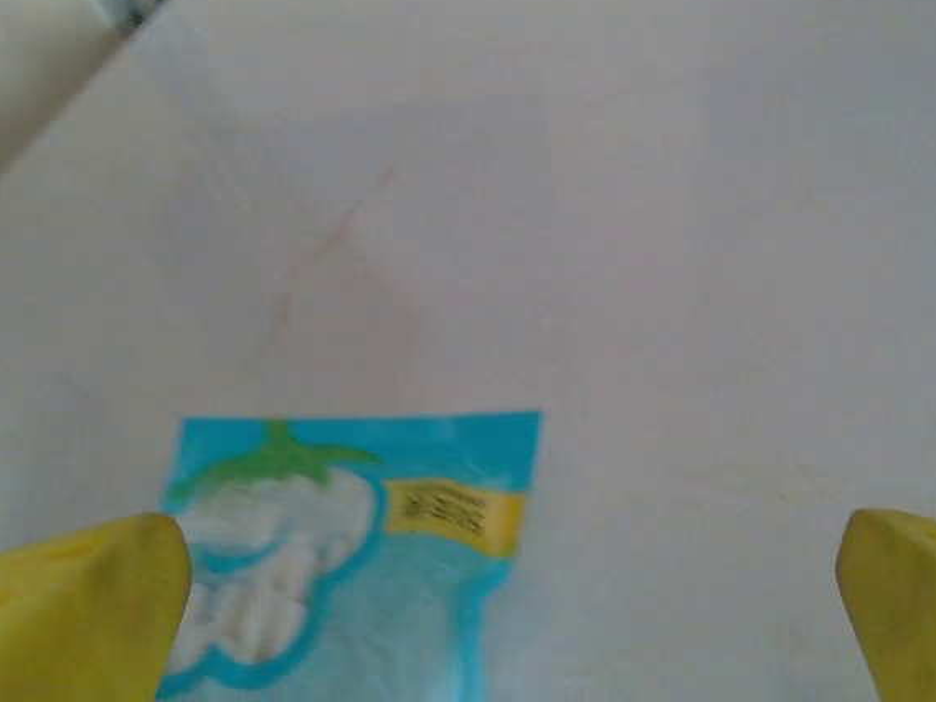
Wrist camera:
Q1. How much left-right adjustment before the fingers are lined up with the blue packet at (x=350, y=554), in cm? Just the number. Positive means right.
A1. -3.1

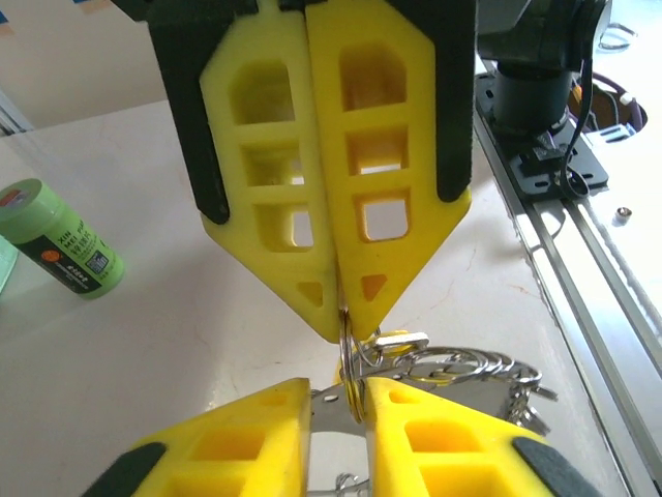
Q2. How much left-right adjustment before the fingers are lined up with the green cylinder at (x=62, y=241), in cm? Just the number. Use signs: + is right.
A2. -22.2

